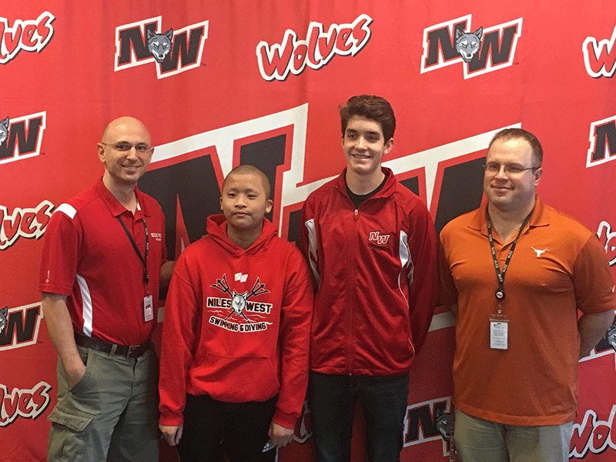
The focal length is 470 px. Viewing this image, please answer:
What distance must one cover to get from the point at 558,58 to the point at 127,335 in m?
2.36

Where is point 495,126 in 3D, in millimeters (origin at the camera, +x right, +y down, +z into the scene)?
(921, -512, 2307)

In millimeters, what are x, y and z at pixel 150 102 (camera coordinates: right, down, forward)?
(-798, -654, 2381)

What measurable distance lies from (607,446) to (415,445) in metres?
0.94

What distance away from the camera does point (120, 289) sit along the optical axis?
1918mm

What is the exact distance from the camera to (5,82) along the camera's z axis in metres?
2.35

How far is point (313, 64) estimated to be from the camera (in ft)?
7.66

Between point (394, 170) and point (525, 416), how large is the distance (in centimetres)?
122

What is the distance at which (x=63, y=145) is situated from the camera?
2355 mm

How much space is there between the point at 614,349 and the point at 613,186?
2.60ft

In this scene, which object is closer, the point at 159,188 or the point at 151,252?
the point at 151,252

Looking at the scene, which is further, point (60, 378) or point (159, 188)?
point (159, 188)

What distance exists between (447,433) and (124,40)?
2.53 meters

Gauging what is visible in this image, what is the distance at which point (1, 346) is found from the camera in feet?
7.80

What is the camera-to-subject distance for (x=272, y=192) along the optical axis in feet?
7.79

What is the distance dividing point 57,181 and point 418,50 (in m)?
1.91

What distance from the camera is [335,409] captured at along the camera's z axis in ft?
6.61

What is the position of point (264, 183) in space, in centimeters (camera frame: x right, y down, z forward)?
(-19, -20, 203)

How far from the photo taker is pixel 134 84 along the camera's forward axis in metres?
2.38

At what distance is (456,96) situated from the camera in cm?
232
